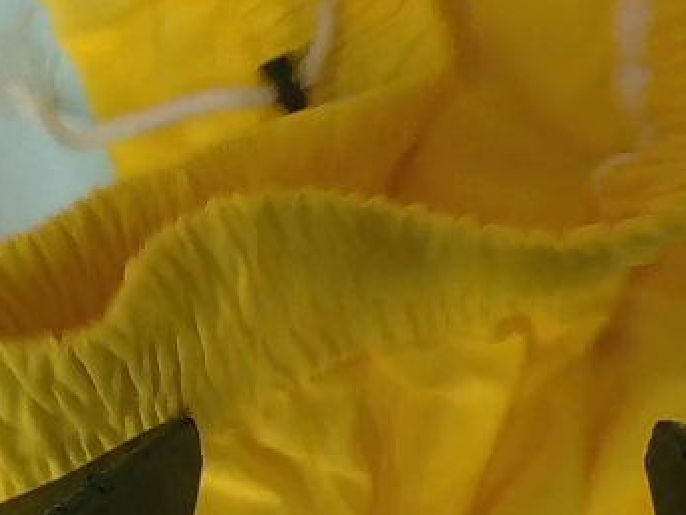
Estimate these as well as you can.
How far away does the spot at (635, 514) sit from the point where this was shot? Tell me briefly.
I'd estimate 7.4 inches.
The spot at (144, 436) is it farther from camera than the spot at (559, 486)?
no
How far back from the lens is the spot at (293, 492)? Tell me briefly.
Around 6.8 inches.
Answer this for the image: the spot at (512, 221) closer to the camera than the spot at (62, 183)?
yes
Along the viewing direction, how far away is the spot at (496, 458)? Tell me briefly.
Depth: 7.3 inches.
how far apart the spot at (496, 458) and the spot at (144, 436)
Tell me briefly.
That's roughly 3.6 inches.
